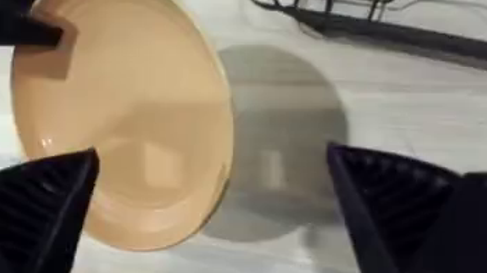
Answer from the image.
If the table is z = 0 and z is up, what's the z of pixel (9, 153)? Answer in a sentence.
Relative to the table, the height of pixel (9, 153) is 0.0 cm.

